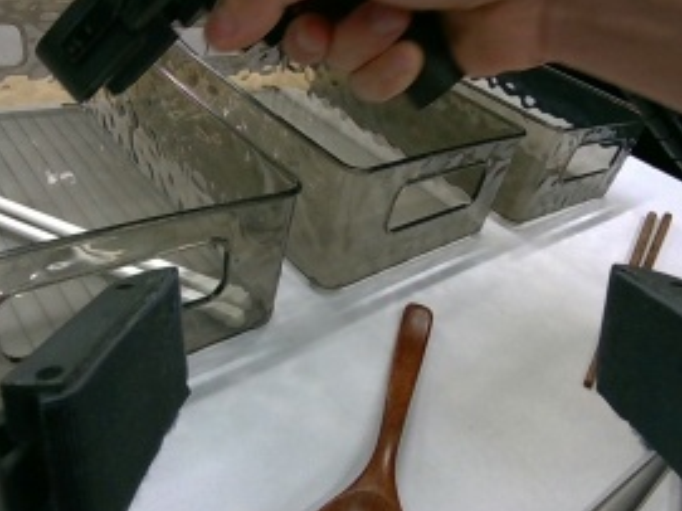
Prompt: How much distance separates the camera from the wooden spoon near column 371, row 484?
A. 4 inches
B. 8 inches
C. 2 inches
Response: B

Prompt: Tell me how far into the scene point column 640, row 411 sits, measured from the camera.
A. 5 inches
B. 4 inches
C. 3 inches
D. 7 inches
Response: B

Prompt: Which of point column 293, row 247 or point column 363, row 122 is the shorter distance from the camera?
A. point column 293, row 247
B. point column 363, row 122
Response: A

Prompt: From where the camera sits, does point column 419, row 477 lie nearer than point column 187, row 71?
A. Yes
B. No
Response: A

